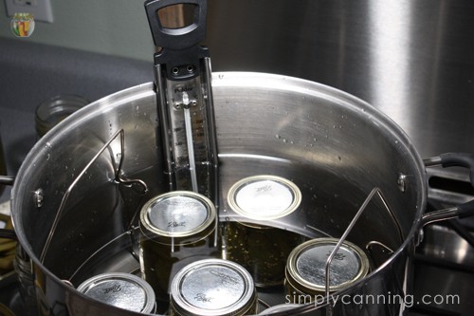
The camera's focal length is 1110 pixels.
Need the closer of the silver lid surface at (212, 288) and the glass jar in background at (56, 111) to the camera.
The silver lid surface, I think.
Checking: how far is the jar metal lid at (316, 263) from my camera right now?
Approximately 101.1 cm.
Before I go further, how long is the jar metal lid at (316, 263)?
It's 7.4 cm long.
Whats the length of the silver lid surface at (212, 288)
Looks like 7.3 cm.
